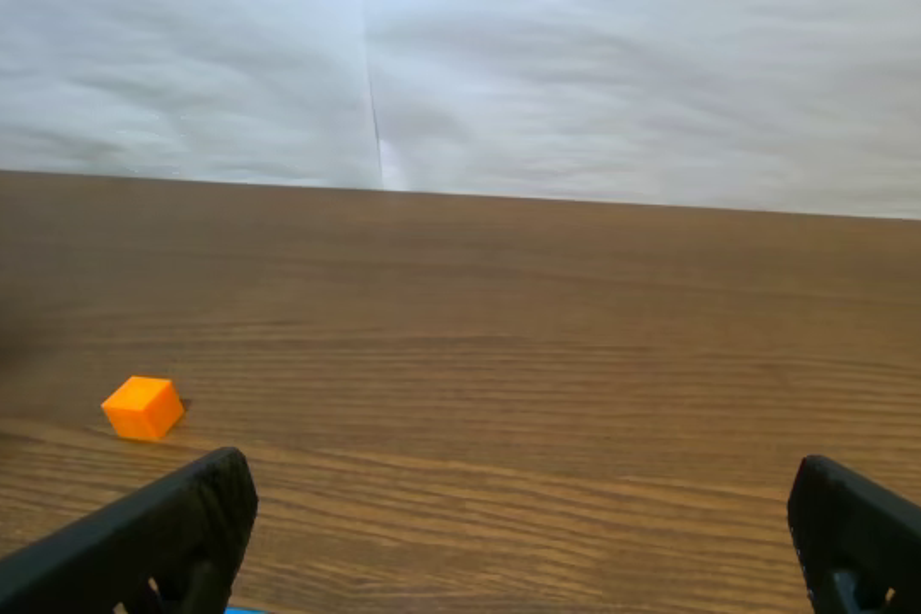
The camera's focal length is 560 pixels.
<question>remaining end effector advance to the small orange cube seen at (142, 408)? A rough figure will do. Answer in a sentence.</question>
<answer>Moving straight along its axis, the tool tip reaches the level of the small orange cube seen at (142, 408) after 7 inches.</answer>
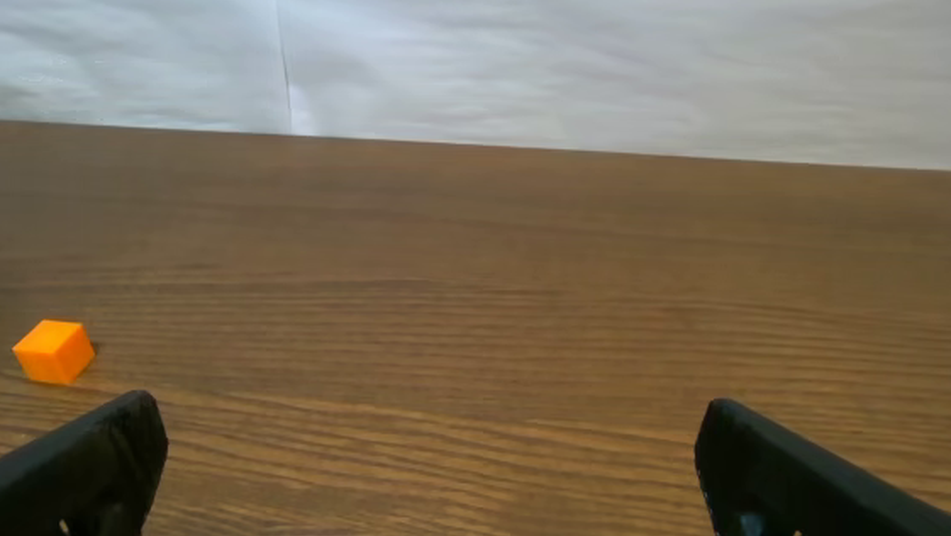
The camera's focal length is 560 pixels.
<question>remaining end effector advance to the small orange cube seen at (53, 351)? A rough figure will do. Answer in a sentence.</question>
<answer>Moving straight along its axis, the tool tip reaches the level of the small orange cube seen at (53, 351) after 7 inches.</answer>
